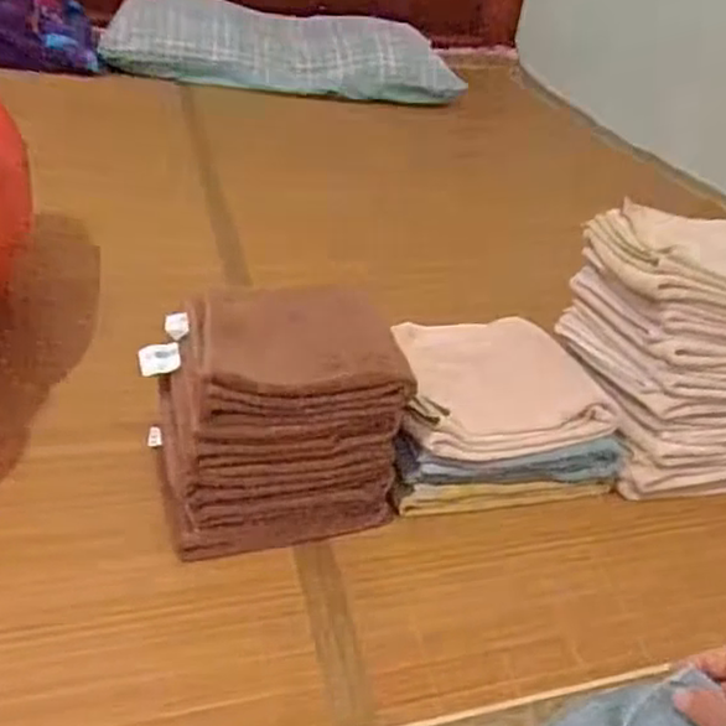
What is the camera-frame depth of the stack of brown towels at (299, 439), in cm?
58.4
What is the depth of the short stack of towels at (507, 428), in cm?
66.6
